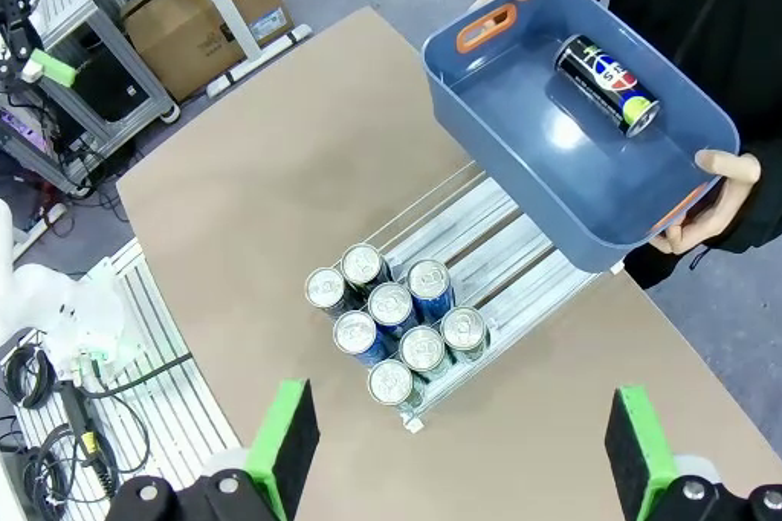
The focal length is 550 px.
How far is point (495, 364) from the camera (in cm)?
74.3
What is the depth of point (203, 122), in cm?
92.8
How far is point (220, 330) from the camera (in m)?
0.793
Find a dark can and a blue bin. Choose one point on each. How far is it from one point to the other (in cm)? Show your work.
Dark can: at (390, 300), depth ≈ 63.8 cm
Blue bin: at (601, 191), depth ≈ 54.8 cm
Difference in the image plane ≈ 25.4 cm
Depth difference = 63.8 − 54.8 = 9.0 cm
Straight-line distance = √(difference in the image plane² + depth difference²) = √(25.4² + 9.0²) = 26.9 cm
